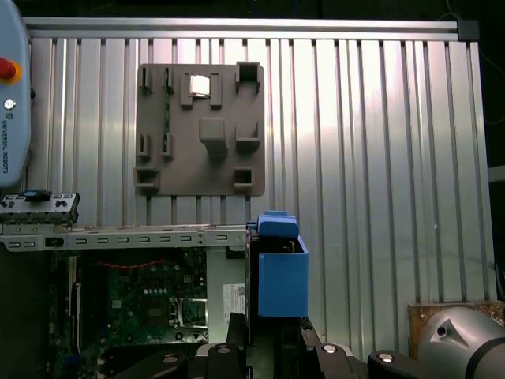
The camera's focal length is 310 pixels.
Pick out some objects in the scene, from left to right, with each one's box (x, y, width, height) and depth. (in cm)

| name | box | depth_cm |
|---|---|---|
| gray metal bracket | [0, 225, 246, 26] | 33.4 |
| green circuit board | [46, 248, 162, 131] | 45.9 |
| silver metal chip | [189, 75, 21, 23] | 50.4 |

